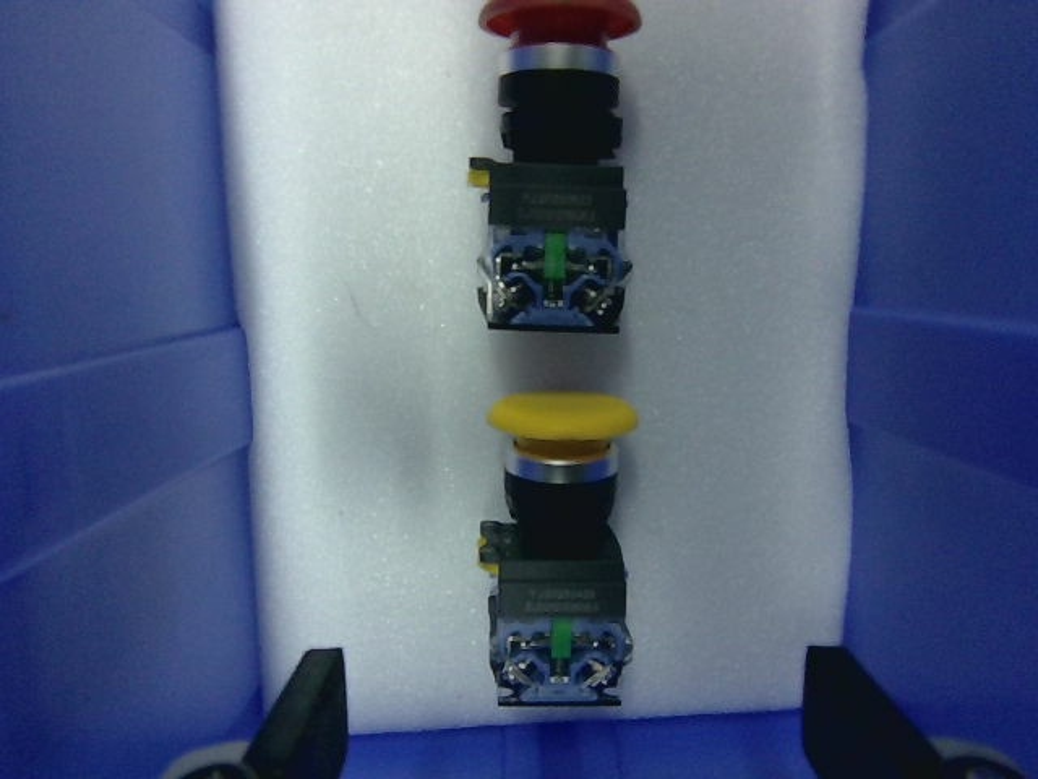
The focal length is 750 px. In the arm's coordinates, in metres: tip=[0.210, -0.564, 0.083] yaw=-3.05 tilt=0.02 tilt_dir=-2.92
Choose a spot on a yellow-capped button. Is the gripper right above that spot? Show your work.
Yellow-capped button: pixel (531, 414)
Going straight down, the gripper lands at: (571, 608)
Gap right in the image ≈ -0.009 m
Gap up in the image ≈ 0.048 m
Image right, in the arm's axes = (cos(yaw), sin(yaw)) = (cos(-3.05), sin(-3.05)) = (-0.996, -0.091)
Image up, in the arm's axes = (-sin(yaw), cos(yaw)) = (0.091, -0.996)
Move = gap right × image right + gap up × image up = -0.009 × (-0.996, -0.091) + 0.048 × (0.091, -0.996) = (0.013, -0.047) m
Target = tip + move = (0.210, -0.564) + (0.013, -0.047) = (0.223, -0.611) m
Distance to move = √(0.013² + (-0.047)²) = 0.049 m
Lined up (within 0.02 m)? 0.049 ≥ 0.02, so no
